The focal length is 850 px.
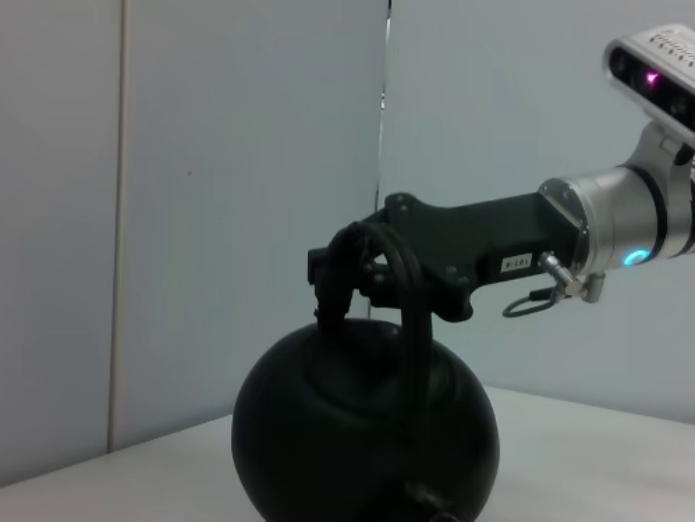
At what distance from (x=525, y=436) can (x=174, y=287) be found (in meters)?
0.321

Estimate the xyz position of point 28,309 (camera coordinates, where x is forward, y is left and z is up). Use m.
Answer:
(0.548, 0.209, -0.032)

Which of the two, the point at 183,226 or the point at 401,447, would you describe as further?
the point at 183,226

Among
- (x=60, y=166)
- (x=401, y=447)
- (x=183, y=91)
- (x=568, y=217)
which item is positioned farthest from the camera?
(x=183, y=91)

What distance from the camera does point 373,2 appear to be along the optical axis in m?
0.910

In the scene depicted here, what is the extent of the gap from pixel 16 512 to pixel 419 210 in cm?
30.5

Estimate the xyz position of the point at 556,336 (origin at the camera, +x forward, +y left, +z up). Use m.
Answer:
(0.878, -0.212, -0.077)

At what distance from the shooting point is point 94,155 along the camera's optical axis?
1.915ft

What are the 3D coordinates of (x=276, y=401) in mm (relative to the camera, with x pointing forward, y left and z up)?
(379, 32, -63)

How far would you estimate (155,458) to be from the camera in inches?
24.01

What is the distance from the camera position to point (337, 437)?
0.359m

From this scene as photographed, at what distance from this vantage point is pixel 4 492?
529mm

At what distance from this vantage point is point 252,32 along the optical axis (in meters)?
0.727

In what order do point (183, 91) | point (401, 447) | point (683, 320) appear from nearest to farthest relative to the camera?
point (401, 447), point (183, 91), point (683, 320)

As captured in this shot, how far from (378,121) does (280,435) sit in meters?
0.620

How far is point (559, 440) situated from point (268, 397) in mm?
413

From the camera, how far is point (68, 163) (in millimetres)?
566

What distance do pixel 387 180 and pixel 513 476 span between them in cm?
41.8

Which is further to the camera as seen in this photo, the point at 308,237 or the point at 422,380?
the point at 308,237

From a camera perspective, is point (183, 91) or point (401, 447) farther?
point (183, 91)

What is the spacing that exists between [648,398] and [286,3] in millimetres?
508

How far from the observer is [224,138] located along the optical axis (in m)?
0.706

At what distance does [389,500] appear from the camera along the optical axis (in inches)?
13.91
